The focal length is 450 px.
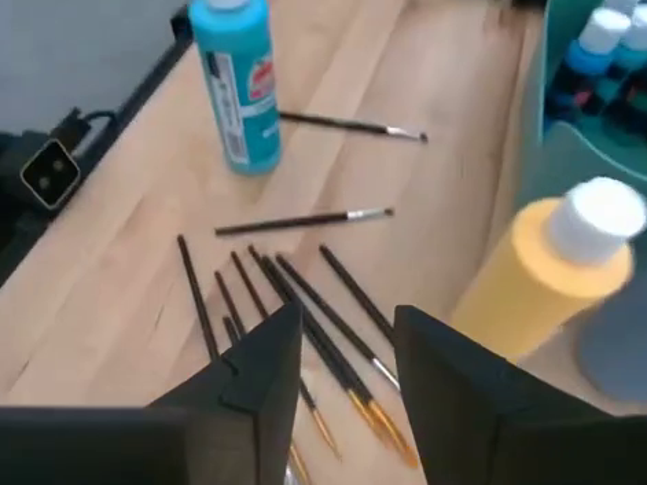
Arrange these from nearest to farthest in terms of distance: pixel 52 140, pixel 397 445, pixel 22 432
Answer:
pixel 22 432, pixel 397 445, pixel 52 140

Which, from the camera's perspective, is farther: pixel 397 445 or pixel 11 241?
pixel 11 241

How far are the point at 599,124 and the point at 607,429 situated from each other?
44.5 centimetres

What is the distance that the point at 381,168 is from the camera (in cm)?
38.6

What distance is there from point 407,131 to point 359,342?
8.09 inches

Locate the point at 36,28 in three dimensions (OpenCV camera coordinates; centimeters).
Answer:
(-121.1, -90.4, 184.4)

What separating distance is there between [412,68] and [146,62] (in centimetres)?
157.8

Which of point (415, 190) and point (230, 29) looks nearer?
point (230, 29)

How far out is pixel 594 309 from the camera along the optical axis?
318mm

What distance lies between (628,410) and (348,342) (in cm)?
18.2

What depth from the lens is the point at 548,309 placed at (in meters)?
0.19

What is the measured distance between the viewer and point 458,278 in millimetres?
331

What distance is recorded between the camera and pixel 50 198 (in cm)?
34.1

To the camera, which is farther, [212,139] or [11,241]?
[212,139]

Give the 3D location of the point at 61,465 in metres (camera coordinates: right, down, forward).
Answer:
(-0.021, 0.018, 0.034)

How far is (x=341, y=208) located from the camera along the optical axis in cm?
36.4

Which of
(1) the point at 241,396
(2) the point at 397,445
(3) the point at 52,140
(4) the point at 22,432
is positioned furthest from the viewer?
(3) the point at 52,140

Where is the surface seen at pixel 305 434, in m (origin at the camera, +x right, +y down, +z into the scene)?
(-0.011, 0.119, 0.272)

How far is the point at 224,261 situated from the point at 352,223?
0.10 metres

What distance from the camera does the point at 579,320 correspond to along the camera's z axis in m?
0.31

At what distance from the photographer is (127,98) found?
0.43m

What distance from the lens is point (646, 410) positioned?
0.929 ft

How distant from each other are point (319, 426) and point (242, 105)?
222mm
